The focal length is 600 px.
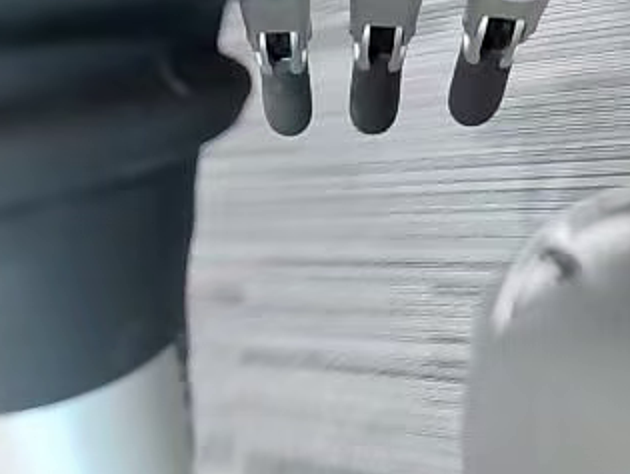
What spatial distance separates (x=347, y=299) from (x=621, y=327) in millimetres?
526

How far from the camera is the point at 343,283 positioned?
26.79 inches

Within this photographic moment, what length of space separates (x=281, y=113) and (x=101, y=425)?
10.3 cm

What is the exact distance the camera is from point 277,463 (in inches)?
26.63

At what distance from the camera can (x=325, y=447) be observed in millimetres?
654

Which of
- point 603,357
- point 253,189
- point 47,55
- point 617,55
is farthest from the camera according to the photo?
point 253,189

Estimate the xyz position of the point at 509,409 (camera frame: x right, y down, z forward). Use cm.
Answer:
(5.2, 4.6, 16.0)

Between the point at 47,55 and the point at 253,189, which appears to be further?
the point at 253,189

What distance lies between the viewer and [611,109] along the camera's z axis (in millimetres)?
570

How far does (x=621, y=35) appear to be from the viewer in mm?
570

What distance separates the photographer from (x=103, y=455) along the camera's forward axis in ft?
0.27

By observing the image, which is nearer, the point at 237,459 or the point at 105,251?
the point at 105,251

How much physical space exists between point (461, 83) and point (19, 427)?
12.6cm

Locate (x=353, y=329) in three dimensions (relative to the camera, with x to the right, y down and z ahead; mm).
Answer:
(42, 102, 666)

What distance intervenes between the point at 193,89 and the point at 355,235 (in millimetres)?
623

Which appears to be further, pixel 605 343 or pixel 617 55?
pixel 617 55

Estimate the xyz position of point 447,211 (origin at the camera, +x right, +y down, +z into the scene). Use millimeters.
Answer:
(139, -27, 638)

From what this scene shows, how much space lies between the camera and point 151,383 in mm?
85

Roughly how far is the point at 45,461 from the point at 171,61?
5.3 cm

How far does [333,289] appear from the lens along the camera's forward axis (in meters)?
0.68

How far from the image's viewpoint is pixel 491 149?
624 mm

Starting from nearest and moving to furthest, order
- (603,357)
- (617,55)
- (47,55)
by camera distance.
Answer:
(47,55), (603,357), (617,55)
